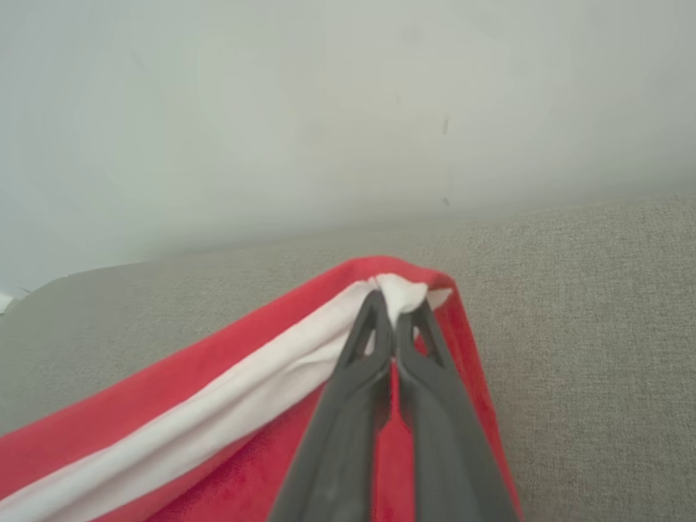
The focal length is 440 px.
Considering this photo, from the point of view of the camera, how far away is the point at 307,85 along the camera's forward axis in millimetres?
414

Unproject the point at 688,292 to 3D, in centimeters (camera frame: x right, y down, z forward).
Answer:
(16.8, 1.5, 19.2)

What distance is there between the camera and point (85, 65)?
48.4cm

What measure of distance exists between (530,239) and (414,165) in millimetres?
187

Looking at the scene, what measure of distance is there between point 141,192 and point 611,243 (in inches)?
22.10

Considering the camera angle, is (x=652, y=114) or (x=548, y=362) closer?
(x=548, y=362)

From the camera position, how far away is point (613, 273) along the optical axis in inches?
8.76

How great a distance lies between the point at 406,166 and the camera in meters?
0.440

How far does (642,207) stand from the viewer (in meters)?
0.248

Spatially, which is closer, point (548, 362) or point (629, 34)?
point (548, 362)

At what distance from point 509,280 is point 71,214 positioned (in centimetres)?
66.9

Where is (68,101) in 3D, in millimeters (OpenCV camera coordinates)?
(-305, -175, 529)

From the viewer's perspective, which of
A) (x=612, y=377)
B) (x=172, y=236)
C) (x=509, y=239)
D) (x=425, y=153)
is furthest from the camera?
(x=172, y=236)

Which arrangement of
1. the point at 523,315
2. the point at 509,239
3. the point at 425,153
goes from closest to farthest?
1. the point at 523,315
2. the point at 509,239
3. the point at 425,153

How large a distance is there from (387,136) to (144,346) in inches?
11.12

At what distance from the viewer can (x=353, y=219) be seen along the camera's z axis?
1.696ft

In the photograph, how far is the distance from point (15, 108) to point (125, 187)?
140 mm

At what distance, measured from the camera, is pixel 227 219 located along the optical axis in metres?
0.591

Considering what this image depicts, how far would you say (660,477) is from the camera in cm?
14.5

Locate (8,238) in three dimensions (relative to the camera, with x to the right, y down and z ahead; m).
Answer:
(-0.578, -0.037, 0.822)

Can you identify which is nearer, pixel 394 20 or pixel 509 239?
pixel 509 239

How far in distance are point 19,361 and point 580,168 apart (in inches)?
23.07

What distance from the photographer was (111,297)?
1.596 feet
